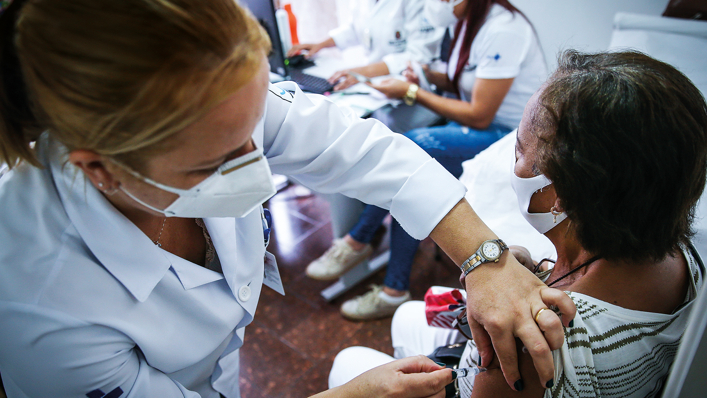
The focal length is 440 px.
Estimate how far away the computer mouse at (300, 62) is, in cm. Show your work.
Opposite edges: (289, 67), (311, 59)
Real span ≈ 14.4 cm
Span in pixels = √((311 − 289)² + (67 − 59)²) = 23 px
Depth = focal length × real span / span in pixels = 440 × 14.4 / 23 = 275.5 cm
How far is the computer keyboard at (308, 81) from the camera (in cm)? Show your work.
Opposite edges: (290, 75), (332, 89)
Real span ≈ 24.2 cm
Span in pixels = √((332 − 290)² + (89 − 75)²) = 44 px
Depth = focal length × real span / span in pixels = 440 × 24.2 / 44 = 242.0 cm
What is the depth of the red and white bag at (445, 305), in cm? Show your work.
Opposite edges: (445, 286), (445, 328)
Real span ≈ 10.4 cm
Span in pixels = 328 − 286 = 42 px
Depth = focal length × real span / span in pixels = 440 × 10.4 / 42 = 109.0 cm
